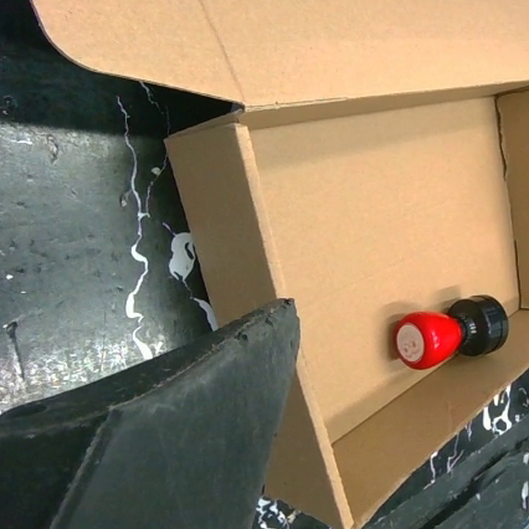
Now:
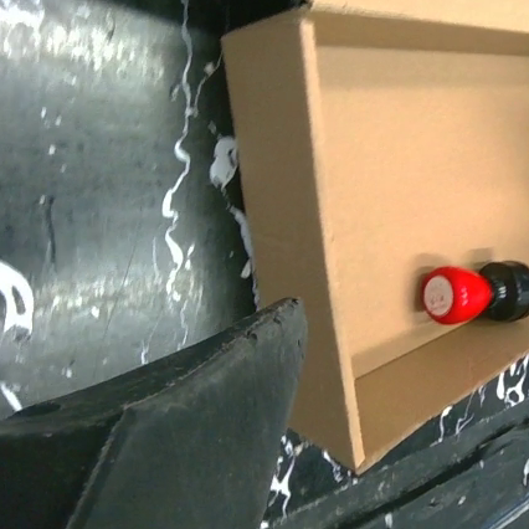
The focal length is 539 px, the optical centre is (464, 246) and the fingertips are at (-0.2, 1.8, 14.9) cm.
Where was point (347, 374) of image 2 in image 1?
[324, 444]
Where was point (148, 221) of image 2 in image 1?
[113, 327]
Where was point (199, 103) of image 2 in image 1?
[150, 205]
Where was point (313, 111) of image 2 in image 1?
[257, 199]
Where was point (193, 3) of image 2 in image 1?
[132, 113]
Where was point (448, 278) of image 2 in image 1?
[417, 324]
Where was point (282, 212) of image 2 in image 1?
[244, 293]
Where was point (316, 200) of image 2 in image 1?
[273, 276]
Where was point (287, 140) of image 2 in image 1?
[238, 233]
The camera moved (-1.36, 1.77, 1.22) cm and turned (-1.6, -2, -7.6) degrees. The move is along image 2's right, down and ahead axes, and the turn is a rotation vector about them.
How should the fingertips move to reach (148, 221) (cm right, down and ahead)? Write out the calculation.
Match in image 1: (113, 327)
Lens distortion: small
With the camera's turn undone = (113, 327) rotated by (1.6, 2, 7.6) degrees = (134, 265)
Shift in y = 265 − 221 = 44 px
Pixels from centre = 265 − 246 = 19 px
Depth = (focal length × move down − pixels from centre × move ahead) / shift = (539 × 1.77 − 19 × 1.22) / 44 = (954.03 − 23.18) / 44 = 930.85 / 44 = 21.2 cm
Right of the camera ≈ -12.6 cm
Down from the camera ≈ -1.0 cm
Offset = (right, down, depth) − fingertips = (-12.6, -1.0, 21.2) − (-0.2, 1.8, 14.9) = (-12.4, -2.8, 6.3) cm
Between the fingers? no
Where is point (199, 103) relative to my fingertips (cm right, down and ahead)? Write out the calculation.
Match in image 1: (150, 205)
Lens distortion: small
With the camera's turn undone = (150, 205) rotated by (1.6, 2, 7.6) degrees = (183, 151)
Shift in y = 151 − 103 = 48 px
Pixels from centre = 151 − 246 = -95 px
Depth = (focal length × move down − pixels from centre × move ahead) / shift = (539 × 1.77 − (-95) × 1.22) / 48 = (954.03 − (-115.9)) / 48 = 1069.93 / 48 = 22.3 cm
Right of the camera ≈ -11.1 cm
Down from the camera ≈ -6.0 cm
Offset = (right, down, depth) − fingertips = (-11.1, -6.0, 22.3) − (-0.2, 1.8, 14.9) = (-10.9, -7.8, 7.4) cm
Between the fingers? no
